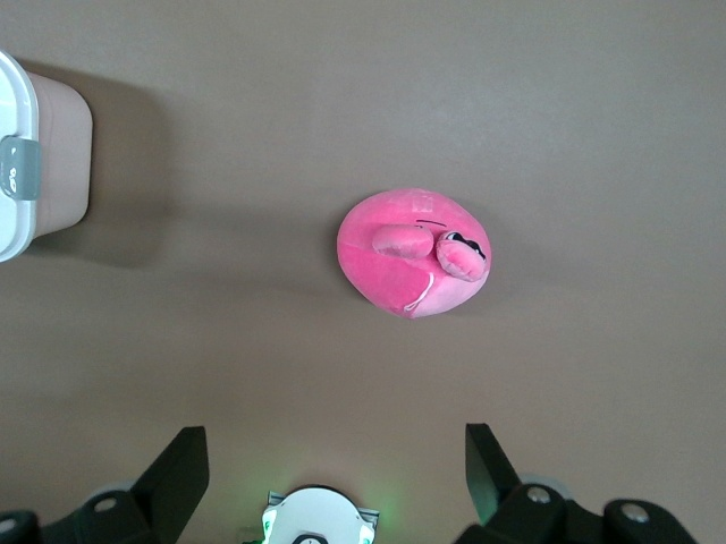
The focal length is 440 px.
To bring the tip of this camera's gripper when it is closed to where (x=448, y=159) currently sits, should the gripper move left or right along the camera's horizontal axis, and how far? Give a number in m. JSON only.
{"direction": "right", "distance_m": 0.119}

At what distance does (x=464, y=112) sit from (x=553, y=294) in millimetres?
274

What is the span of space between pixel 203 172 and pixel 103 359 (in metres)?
0.342

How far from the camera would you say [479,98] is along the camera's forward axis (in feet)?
1.813

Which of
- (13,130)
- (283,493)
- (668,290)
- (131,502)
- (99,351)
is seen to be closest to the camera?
(131,502)

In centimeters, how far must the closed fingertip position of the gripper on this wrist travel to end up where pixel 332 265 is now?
46.4

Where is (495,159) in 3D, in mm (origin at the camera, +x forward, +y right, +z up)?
(570, 168, 150)

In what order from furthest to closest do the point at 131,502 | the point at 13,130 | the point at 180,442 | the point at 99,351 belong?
the point at 99,351 → the point at 13,130 → the point at 180,442 → the point at 131,502

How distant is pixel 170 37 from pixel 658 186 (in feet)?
2.159

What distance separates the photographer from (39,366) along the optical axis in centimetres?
69.1

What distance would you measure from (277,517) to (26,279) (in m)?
0.536

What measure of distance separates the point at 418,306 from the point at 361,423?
0.917 feet

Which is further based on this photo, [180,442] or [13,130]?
[13,130]

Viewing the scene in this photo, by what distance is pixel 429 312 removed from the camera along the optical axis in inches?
19.82

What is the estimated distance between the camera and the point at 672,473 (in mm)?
663

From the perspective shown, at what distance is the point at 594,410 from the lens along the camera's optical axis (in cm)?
64.7

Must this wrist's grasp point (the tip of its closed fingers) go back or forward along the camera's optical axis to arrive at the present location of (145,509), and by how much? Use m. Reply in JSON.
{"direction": "back", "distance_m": 0.052}

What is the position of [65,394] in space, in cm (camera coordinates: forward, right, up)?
(70.3, -48.6, -19.5)

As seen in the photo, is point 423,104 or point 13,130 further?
point 423,104

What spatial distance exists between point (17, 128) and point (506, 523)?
56.7 cm

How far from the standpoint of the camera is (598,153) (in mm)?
558

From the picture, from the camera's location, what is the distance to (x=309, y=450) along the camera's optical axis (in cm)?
70.0

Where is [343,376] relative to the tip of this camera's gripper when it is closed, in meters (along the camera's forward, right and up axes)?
(0.499, -0.024, -0.095)

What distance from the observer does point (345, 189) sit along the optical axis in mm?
593

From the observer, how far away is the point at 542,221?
23.02 inches

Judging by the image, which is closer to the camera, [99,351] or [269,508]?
[99,351]

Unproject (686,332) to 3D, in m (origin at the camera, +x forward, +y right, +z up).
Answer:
(0.608, 0.448, -0.082)
